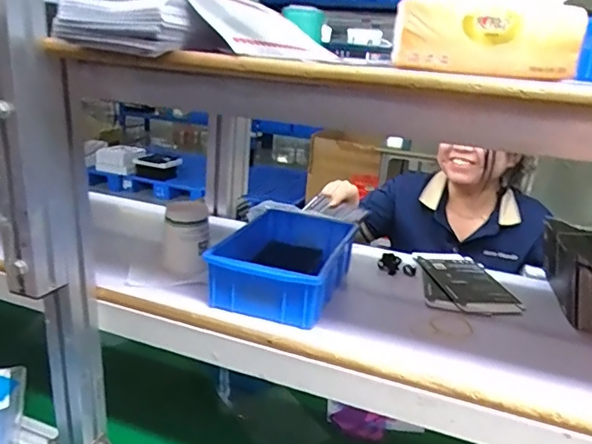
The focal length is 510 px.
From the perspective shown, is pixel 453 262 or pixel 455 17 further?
pixel 453 262

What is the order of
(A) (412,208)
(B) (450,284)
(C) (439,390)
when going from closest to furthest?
(C) (439,390) < (B) (450,284) < (A) (412,208)

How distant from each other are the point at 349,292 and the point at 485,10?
355 millimetres

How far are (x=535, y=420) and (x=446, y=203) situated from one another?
30.28 inches

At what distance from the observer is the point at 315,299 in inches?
20.30

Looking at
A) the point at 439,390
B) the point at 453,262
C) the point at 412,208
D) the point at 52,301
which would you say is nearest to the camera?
the point at 439,390

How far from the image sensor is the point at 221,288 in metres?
0.54

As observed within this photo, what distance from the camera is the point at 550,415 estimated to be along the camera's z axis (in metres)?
0.43

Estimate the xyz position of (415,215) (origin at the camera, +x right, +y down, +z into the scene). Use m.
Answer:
(0.279, -0.016, 1.181)

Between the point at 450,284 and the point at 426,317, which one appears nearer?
the point at 426,317

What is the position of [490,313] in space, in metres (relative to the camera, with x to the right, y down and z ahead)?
(0.221, 0.105, 0.578)

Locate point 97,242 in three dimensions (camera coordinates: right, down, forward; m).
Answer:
(-0.260, 0.028, 0.664)

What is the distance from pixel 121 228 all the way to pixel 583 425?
606 millimetres

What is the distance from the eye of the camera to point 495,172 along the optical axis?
41.81 inches

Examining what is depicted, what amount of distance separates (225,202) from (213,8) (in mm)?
415

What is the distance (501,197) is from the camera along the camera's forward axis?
3.726 feet

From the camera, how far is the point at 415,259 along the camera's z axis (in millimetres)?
711

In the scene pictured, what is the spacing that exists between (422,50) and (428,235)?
0.85 metres

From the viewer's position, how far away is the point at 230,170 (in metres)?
0.83

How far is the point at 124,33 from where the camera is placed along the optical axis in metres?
0.38

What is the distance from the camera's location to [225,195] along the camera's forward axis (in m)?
0.84

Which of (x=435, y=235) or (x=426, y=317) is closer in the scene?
(x=426, y=317)

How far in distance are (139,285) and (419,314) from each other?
32.4 centimetres
